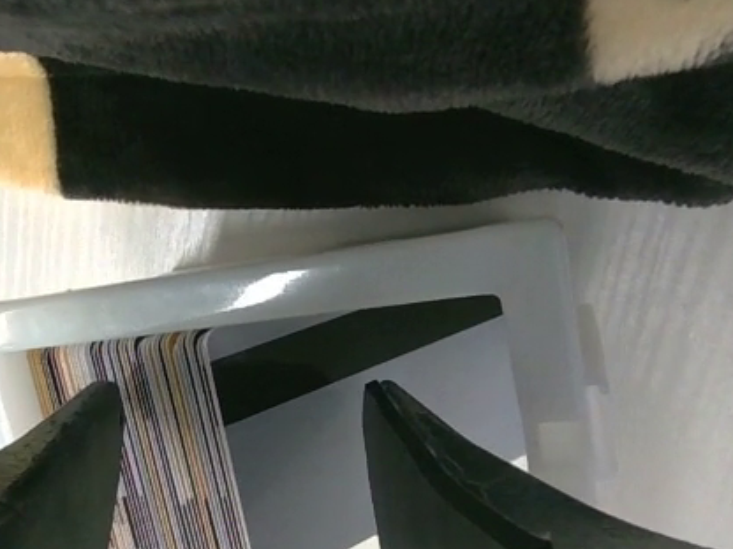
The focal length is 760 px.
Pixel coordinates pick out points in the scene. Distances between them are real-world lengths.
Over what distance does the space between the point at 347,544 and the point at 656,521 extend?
0.09 meters

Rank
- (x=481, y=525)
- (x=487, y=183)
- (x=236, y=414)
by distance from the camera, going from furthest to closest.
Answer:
1. (x=487, y=183)
2. (x=236, y=414)
3. (x=481, y=525)

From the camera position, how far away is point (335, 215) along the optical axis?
205mm

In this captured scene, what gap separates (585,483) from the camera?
155 mm

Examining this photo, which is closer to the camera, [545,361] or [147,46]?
[147,46]

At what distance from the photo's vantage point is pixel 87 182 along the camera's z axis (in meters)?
0.20

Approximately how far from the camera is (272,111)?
0.18 m

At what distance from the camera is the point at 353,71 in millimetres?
111

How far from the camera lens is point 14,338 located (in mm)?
147

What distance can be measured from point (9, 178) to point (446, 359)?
0.442 ft

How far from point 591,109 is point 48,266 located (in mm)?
165

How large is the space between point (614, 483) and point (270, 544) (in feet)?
0.33

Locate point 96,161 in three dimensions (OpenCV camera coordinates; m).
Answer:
(-0.073, -0.031, 0.198)

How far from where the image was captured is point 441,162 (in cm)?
18.2

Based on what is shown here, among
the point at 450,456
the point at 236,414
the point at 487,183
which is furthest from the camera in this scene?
the point at 487,183

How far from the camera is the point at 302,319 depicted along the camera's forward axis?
0.15 m

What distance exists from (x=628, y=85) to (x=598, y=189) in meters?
0.05

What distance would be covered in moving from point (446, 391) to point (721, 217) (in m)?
0.08

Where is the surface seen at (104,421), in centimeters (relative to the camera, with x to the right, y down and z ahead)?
(-4.4, 2.5, 12.1)

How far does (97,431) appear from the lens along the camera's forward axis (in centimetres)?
11.7

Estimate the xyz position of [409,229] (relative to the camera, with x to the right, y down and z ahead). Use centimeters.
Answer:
(1.0, -1.1, 20.3)

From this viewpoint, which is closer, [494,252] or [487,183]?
[494,252]

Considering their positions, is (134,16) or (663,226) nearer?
(134,16)
